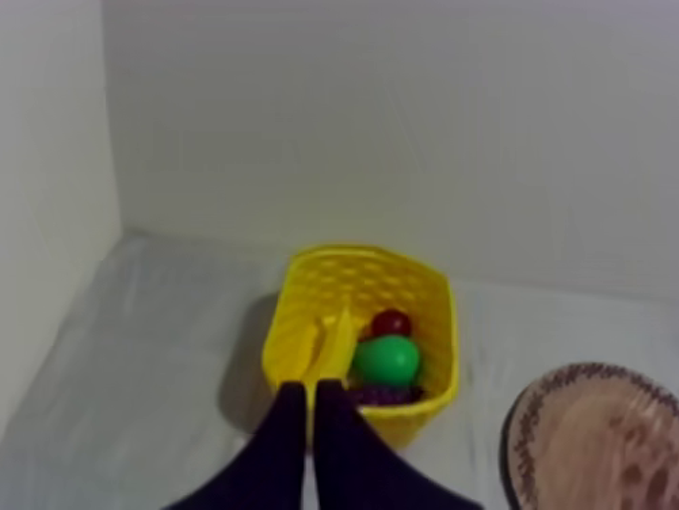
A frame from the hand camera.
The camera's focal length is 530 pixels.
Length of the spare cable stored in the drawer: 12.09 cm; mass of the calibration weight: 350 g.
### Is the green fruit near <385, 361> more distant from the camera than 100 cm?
No

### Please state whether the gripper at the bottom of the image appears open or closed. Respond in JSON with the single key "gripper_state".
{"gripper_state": "closed"}

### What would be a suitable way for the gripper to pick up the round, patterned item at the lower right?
Grasp it by its rim.

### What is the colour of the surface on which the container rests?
Light grey or white.

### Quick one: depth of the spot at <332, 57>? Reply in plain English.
The spot at <332, 57> has a depth from the camera of 62.4 cm.

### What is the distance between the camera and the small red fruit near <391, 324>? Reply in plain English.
The estimated depth of the small red fruit near <391, 324> from the camera is 63.8 cm.

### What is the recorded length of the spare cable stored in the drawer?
12.09 cm

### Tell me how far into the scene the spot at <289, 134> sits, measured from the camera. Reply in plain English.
The distance from the camera to the spot at <289, 134> comes out to 68.7 cm.

